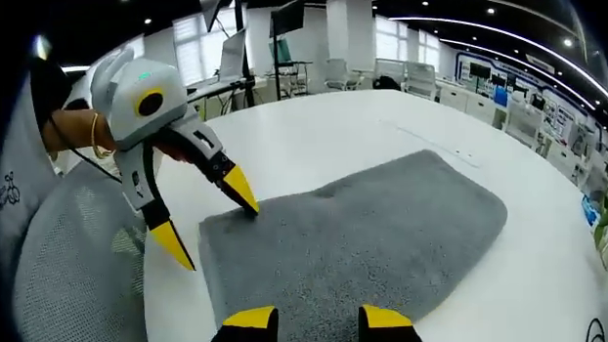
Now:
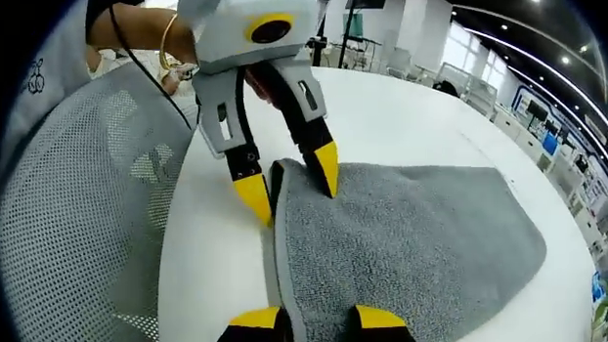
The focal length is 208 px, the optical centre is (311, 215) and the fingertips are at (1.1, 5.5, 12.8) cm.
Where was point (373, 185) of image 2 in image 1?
[289, 214]
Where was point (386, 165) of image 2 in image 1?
[302, 192]
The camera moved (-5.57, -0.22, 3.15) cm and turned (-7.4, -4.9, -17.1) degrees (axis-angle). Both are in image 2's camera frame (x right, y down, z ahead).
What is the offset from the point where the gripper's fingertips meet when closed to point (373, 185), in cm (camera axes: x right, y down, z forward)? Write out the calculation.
In image 1: (289, 214)
Lens distortion: small
With the camera's turn undone = (289, 214) rotated by (7.4, 4.9, 17.1) degrees = (312, 184)
Parallax in x = 312 - 373 = -61 px
Pixels from centre = 312 - 311 = 1 px
Depth = (focal length * move right - pixels from centre * move ahead) / parallax = (208 * (-5.57) - 1 * 3.15) / (-61) = (-1158.56 - 3.15) / (-61) = -1161.71 / (-61) = 19.0 cm
Right of the camera ~ 5.9 cm
Down from the camera ~ -2.9 cm
Offset = (right, down, depth) - fingertips = (5.9, -2.9, 19.0) - (1.1, 5.5, 12.8) = (4.8, -8.4, 6.2) cm
Would the fingertips close on that exact spot? no
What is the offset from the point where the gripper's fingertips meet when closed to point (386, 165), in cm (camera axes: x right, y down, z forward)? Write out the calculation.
In image 1: (302, 192)
Lens distortion: too large to triangulate
Estimated depth ~ 21.1 cm
Right of the camera ~ 8.1 cm
Down from the camera ~ -5.5 cm
Offset = (right, down, depth) - fingertips = (8.1, -5.5, 21.1) - (1.1, 5.5, 12.8) = (7.0, -11.0, 8.3) cm
Would the fingertips close on that exact spot? no
